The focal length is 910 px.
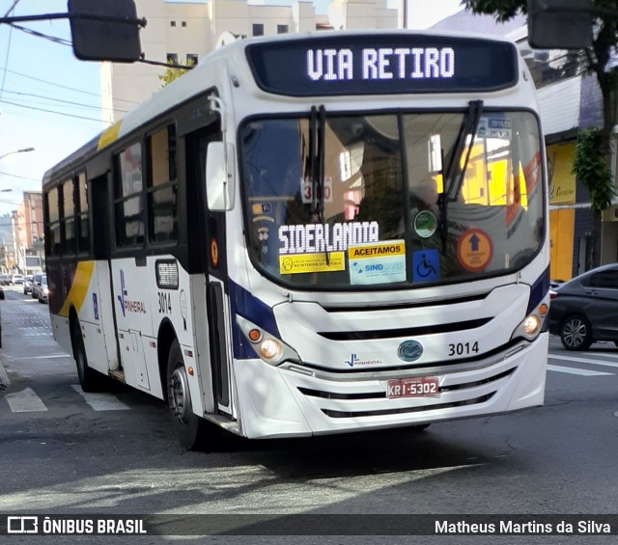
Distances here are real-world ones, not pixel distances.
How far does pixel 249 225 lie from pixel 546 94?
2607 cm

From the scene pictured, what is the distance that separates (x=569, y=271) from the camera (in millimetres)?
28891

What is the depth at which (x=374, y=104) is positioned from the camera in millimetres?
6602

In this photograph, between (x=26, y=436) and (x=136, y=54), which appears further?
(x=136, y=54)

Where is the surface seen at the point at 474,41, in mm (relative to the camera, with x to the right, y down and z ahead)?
(1270, -1771, 6988)

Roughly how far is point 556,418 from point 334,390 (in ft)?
12.2

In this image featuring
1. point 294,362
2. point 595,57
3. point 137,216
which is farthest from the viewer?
point 595,57

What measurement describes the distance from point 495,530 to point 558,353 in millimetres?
11639

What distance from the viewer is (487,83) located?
22.6 ft

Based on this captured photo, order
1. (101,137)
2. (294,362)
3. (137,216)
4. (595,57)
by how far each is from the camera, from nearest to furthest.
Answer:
(294,362), (137,216), (101,137), (595,57)

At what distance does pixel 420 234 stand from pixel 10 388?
8542mm

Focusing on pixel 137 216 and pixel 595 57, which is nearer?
pixel 137 216

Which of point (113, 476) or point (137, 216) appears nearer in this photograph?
point (113, 476)

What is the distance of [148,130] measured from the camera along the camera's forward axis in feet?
28.1

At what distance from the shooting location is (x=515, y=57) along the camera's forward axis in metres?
7.06

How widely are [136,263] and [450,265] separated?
369 cm

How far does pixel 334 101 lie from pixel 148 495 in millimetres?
3126

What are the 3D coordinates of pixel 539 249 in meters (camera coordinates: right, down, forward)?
(1.76, -0.18, 6.98)

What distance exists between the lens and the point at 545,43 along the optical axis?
9.44 meters

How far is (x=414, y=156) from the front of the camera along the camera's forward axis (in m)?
6.62

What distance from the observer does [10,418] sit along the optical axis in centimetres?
1023

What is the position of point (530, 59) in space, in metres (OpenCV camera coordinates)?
(7.54, -7.26, 31.00)

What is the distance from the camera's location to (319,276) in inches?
253
